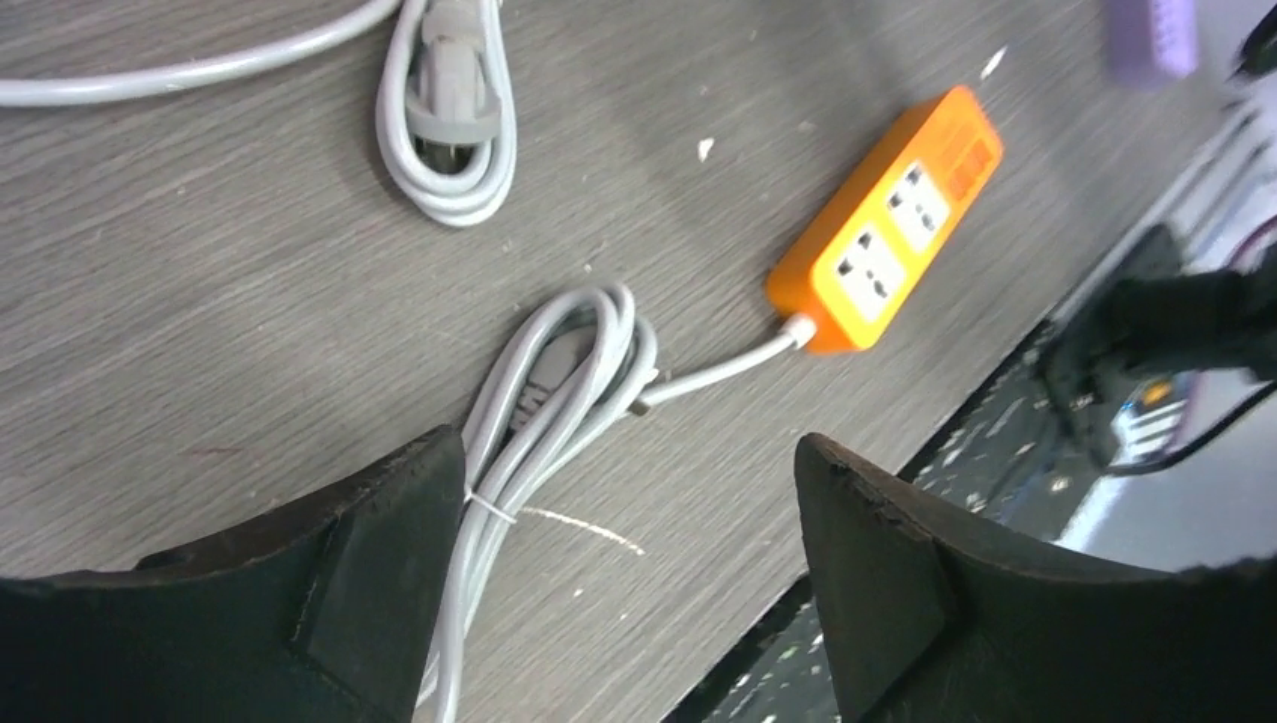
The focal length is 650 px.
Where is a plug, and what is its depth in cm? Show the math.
Position in the image: (844, 277)
Edges: (843, 182), (934, 256)
Span in the image = sqrt((934 - 843)**2 + (256 - 182)**2) = 117 px
Real span ~ 5.6 cm
Distance = focal length * real span / span in the image = 650 * 5.6 / 117 = 31.1 cm
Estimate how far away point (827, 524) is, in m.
0.122
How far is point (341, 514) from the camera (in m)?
0.092
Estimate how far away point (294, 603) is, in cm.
7.6
